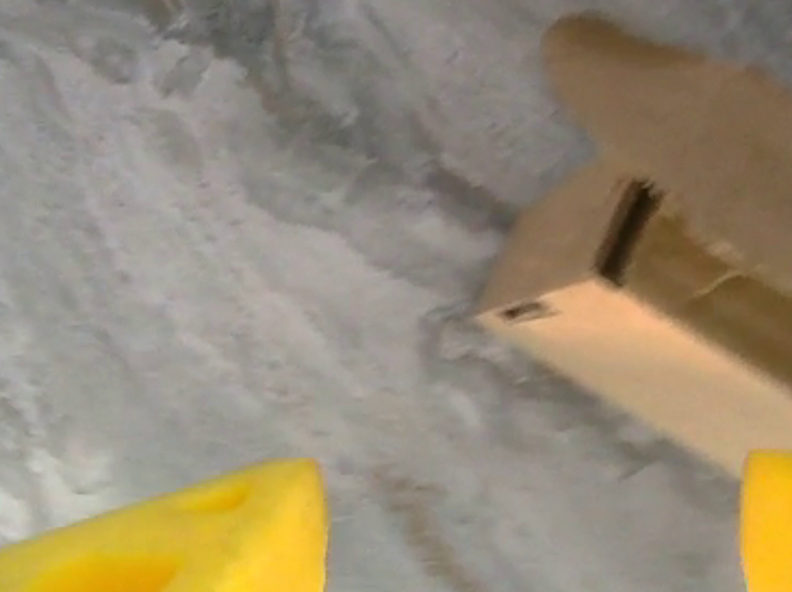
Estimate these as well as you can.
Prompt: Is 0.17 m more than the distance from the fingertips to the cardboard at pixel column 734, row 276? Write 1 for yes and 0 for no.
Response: 1

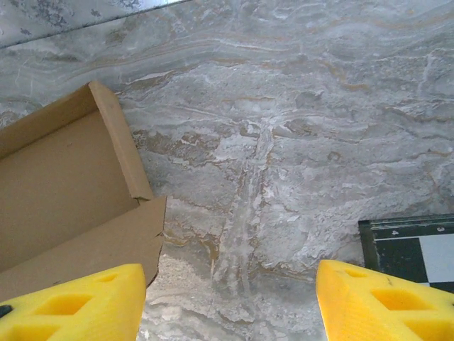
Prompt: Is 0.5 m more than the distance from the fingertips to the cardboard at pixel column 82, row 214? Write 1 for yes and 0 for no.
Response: 1

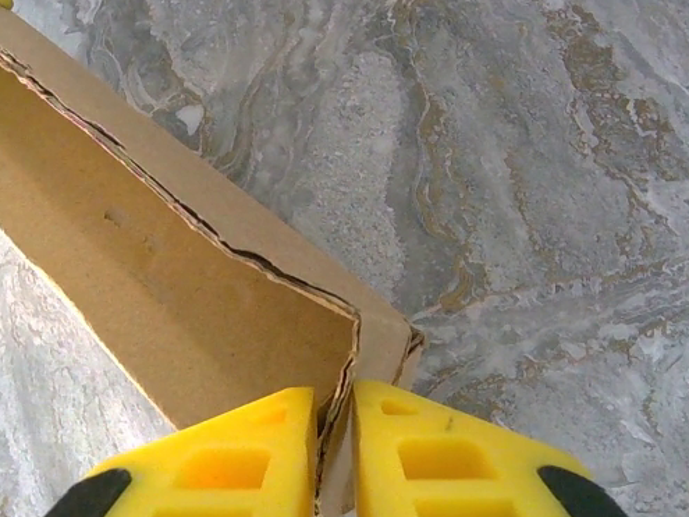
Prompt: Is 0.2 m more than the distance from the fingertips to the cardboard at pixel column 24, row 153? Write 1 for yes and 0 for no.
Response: 1

